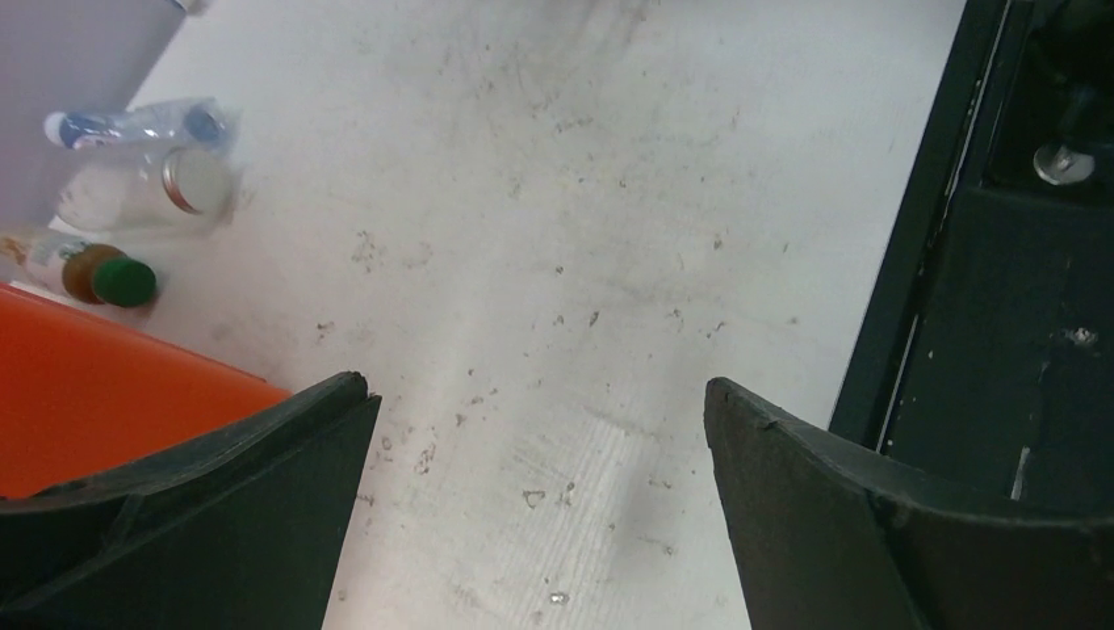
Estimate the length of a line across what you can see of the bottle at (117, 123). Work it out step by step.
Actual size ~ 17.5 cm
Edge pixels: (44, 123), (227, 123)
Size in pixels = 227 - 44 = 183 px
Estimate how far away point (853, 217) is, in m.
0.362
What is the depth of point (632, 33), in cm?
44.7
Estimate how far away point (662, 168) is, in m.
0.405
